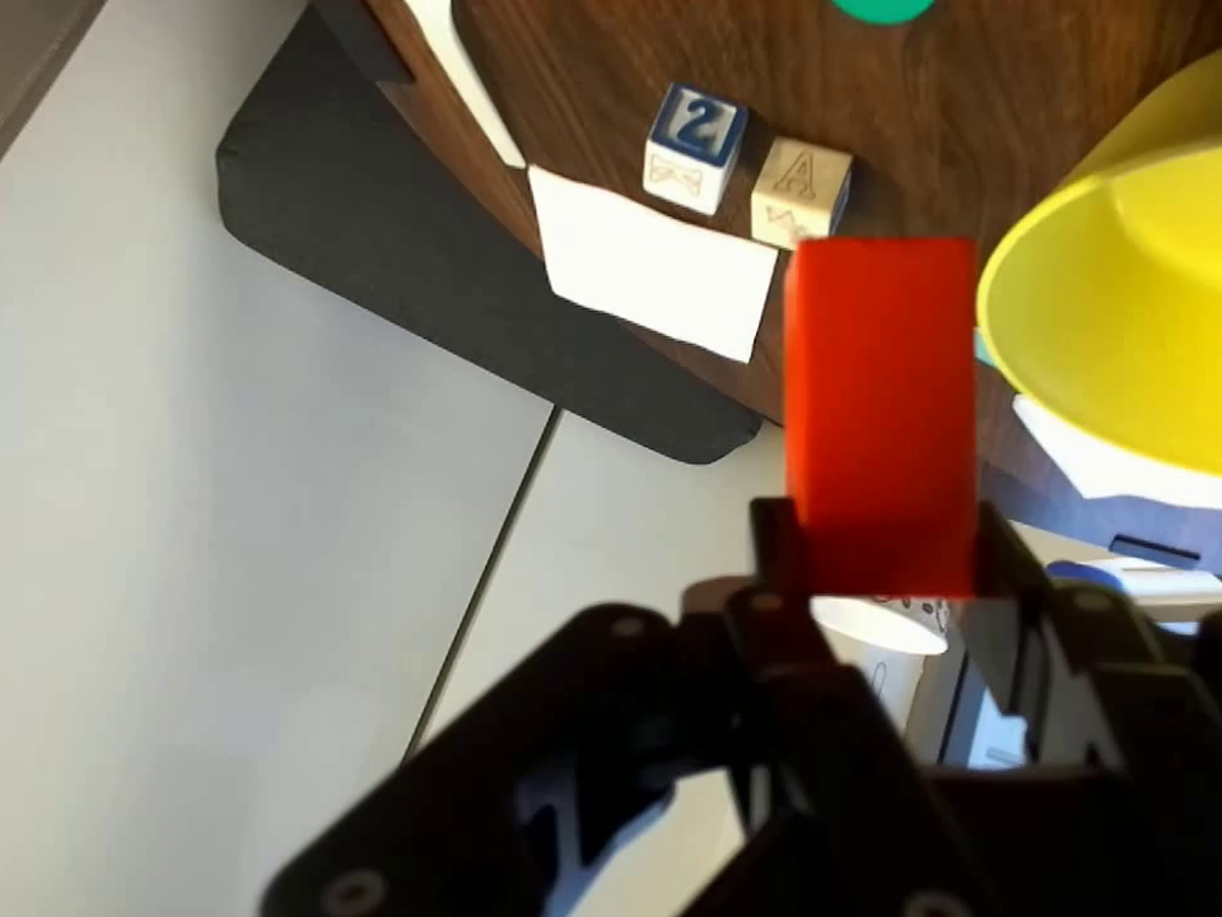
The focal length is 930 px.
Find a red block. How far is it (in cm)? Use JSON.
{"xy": [880, 291], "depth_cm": 15.7}
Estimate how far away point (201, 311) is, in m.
1.523
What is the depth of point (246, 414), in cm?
154.4
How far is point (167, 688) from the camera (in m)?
1.481
